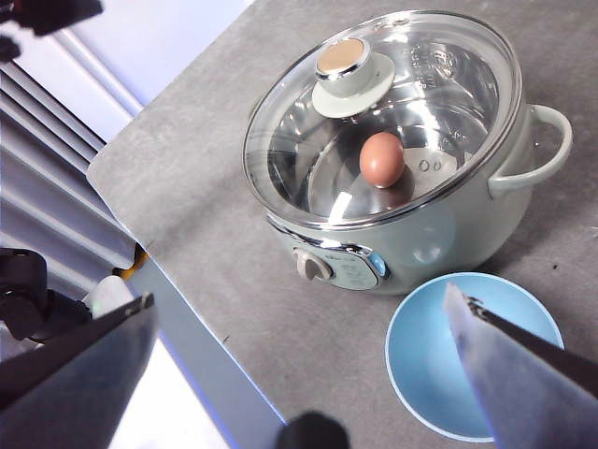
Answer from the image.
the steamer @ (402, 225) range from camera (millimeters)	296
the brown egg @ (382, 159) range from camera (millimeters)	381
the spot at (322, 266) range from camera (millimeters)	348
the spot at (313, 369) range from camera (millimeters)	402
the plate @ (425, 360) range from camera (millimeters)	345
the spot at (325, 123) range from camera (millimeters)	433
